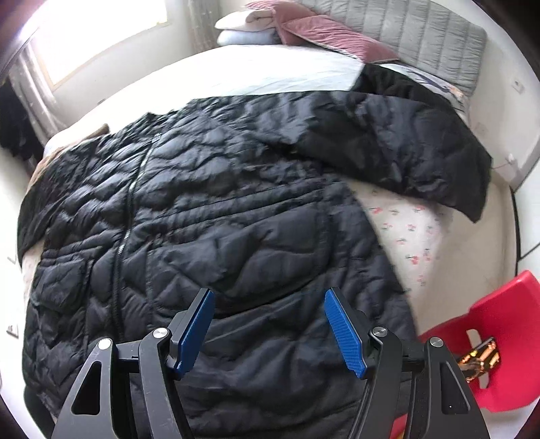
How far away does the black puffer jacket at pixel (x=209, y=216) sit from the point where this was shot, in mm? 237
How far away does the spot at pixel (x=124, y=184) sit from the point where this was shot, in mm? 282
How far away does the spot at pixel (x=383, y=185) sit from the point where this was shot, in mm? 294
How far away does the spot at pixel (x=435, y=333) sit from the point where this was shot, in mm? 181
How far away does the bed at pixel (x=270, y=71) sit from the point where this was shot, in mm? 601
